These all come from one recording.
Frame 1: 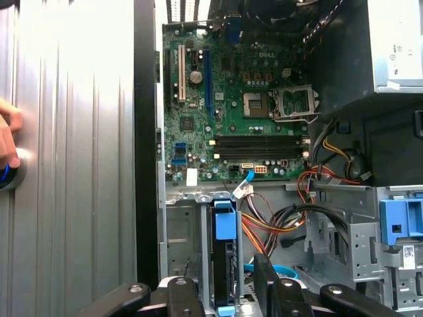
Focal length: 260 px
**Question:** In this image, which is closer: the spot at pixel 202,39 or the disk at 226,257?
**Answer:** The disk at 226,257, it seems.

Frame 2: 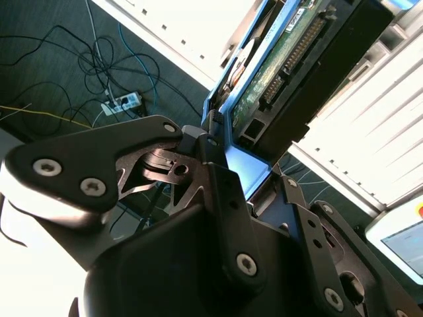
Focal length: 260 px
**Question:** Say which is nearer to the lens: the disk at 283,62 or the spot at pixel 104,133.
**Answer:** That's the spot at pixel 104,133.

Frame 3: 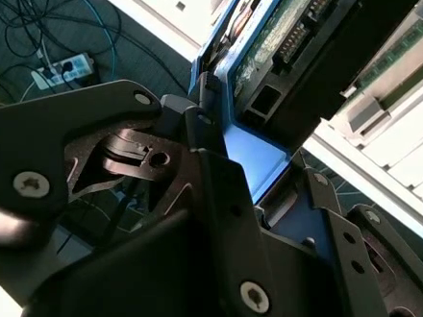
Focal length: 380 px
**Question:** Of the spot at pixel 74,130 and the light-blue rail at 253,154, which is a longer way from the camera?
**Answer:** That would be the light-blue rail at 253,154.

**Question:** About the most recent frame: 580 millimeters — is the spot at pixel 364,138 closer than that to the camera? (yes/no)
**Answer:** Yes.

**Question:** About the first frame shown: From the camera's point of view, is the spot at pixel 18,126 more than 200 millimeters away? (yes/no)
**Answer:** Yes.

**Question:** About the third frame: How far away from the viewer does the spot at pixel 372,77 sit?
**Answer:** Somewhere near 344 millimeters.

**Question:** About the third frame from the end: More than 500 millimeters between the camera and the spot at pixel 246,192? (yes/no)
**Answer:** No.

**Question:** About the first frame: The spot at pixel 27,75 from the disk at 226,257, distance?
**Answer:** Straight line: 400 millimeters.

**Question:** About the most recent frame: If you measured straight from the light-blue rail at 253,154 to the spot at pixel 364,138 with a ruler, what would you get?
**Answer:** 278 millimeters

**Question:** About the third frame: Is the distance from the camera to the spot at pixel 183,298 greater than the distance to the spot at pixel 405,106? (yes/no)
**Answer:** No.

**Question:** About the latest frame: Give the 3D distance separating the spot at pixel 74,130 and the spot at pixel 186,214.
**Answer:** approx 32 millimeters

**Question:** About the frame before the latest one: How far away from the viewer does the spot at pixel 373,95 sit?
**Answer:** 440 millimeters, roughly.

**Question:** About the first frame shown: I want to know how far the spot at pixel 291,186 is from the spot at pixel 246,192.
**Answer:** The distance is about 77 millimeters.

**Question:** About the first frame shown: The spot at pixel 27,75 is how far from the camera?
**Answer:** 399 millimeters or so.

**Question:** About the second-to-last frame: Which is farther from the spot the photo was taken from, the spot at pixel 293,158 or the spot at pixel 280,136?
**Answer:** I think the spot at pixel 293,158.

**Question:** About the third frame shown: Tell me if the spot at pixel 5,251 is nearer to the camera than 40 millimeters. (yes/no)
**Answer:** No.

